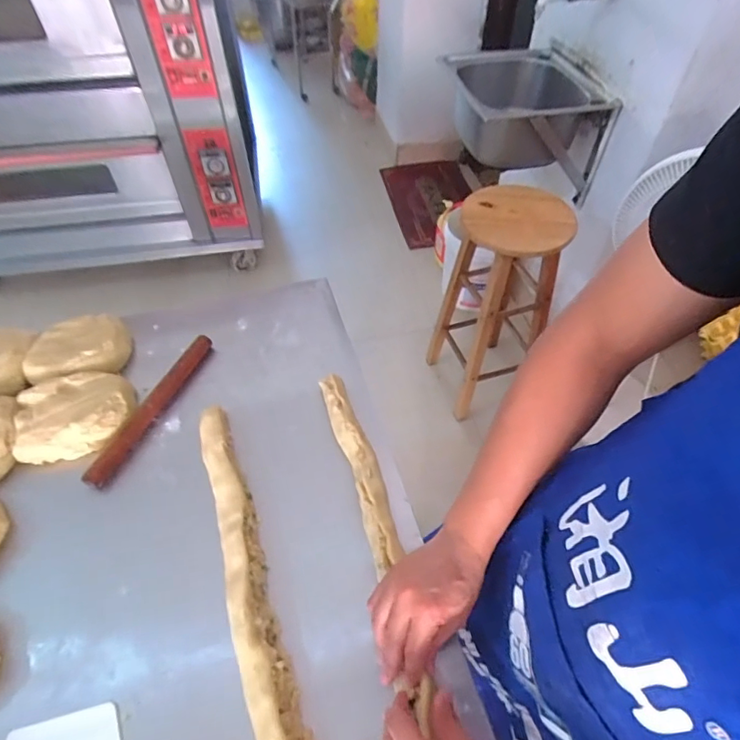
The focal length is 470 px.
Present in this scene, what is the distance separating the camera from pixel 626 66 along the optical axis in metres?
1.175

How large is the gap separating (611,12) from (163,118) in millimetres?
1722

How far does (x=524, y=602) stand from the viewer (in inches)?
17.56

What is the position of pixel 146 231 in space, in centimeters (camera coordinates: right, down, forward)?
(-88.6, -55.1, 188.0)

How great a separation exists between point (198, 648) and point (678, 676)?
48.7cm

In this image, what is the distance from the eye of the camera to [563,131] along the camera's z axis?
130.6 cm

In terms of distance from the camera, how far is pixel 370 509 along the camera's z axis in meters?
0.589

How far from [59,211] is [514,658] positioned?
200.1cm

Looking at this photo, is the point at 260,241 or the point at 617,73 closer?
the point at 617,73

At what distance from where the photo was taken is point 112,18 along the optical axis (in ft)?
4.565

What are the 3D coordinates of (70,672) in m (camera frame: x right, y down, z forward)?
(-0.330, 0.334, 0.523)

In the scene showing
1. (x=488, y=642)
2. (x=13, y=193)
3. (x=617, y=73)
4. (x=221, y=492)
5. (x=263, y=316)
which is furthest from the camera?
(x=13, y=193)

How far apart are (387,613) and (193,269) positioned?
1.805 m

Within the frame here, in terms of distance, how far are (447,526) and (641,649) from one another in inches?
8.88

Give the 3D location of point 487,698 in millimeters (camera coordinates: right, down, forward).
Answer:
(169, 472, 681)

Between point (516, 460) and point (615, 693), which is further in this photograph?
point (516, 460)

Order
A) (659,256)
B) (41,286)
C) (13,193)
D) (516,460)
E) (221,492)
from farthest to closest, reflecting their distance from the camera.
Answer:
(41,286) → (13,193) → (221,492) → (516,460) → (659,256)

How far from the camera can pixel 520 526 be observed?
18.90 inches

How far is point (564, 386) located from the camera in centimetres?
43.5

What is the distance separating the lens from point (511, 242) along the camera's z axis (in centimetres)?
112.0

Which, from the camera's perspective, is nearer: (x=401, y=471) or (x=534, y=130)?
(x=534, y=130)

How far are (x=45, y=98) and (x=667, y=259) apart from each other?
1.755m

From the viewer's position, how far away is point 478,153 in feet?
4.238
